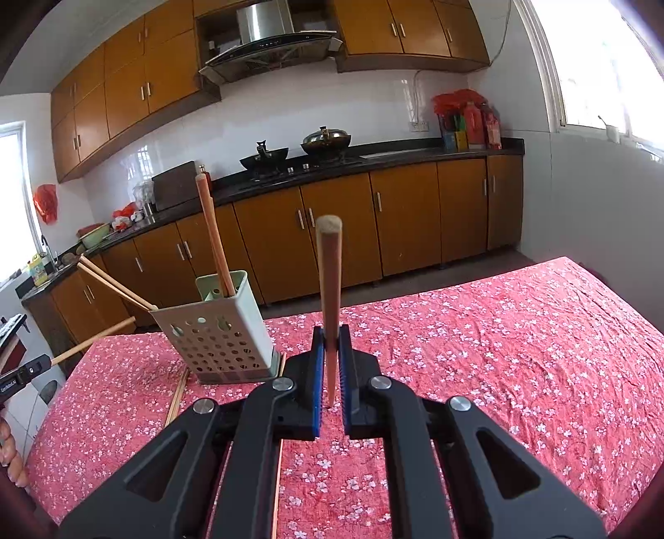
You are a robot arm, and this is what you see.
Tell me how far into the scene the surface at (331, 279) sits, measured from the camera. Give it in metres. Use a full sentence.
In this image, the depth of the surface at (331, 279) is roughly 0.08 meters.
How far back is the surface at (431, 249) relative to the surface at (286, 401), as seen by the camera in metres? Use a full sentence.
The depth of the surface at (431, 249) minus the depth of the surface at (286, 401) comes out to 1.42 meters.
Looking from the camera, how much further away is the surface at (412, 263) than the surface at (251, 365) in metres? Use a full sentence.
Taking the surface at (251, 365) as the reference, the surface at (412, 263) is farther away by 1.23 meters.
